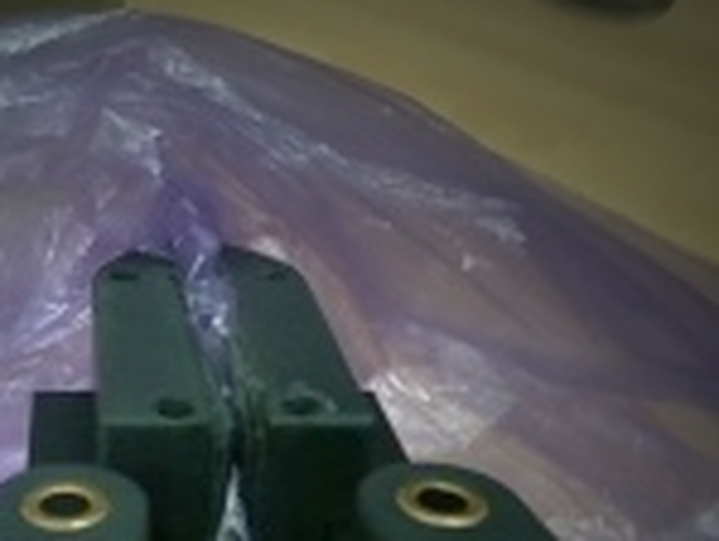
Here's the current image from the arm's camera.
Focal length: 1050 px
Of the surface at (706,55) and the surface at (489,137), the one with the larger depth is the surface at (706,55).
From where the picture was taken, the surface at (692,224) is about 0.29 m away.
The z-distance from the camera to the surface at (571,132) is 0.31 m.
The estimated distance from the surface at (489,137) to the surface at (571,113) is 0.03 m.
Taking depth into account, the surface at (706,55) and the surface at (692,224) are 0.09 m apart.
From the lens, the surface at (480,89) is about 0.32 m away.
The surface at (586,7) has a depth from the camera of 0.36 m.
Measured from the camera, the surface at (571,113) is 0.31 m away.
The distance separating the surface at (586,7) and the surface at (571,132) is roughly 0.07 m.
